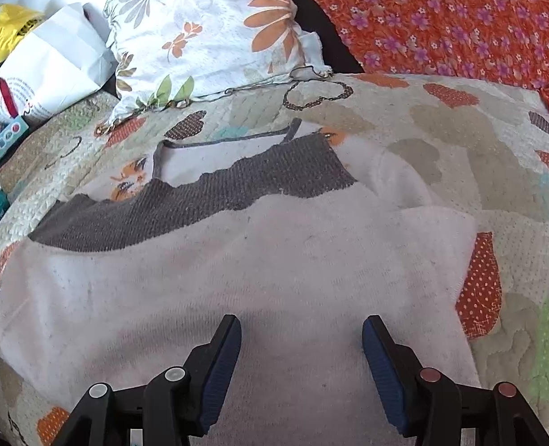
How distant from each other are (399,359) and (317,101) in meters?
0.332

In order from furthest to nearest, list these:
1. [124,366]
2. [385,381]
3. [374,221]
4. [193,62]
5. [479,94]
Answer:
[193,62], [479,94], [374,221], [124,366], [385,381]

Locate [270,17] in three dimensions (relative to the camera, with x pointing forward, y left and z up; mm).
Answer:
(354, 16, 334)

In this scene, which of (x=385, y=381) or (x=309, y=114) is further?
(x=309, y=114)

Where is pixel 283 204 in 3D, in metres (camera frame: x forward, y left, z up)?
(0.175, -0.006, 0.012)

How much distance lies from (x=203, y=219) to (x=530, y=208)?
28.0 cm

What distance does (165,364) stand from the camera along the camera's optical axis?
0.374 feet

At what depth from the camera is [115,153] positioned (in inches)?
15.22

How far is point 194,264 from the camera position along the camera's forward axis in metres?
0.158

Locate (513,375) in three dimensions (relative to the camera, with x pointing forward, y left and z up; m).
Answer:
(0.089, -0.129, -0.080)

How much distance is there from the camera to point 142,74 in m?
0.434

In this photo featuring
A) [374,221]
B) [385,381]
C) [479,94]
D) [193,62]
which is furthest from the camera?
[193,62]

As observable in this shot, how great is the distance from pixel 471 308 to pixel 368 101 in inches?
11.19

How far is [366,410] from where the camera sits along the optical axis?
0.086 m

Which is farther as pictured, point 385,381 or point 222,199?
point 222,199

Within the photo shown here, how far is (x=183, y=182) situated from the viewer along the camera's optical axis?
26.8 centimetres

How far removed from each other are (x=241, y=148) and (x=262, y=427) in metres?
0.246

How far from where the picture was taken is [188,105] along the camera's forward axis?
431 millimetres

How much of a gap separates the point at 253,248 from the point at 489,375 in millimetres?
151

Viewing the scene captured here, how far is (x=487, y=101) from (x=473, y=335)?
1.228ft

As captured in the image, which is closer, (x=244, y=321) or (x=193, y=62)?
(x=244, y=321)

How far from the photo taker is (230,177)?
0.740ft

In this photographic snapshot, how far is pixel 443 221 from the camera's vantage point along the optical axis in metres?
0.145
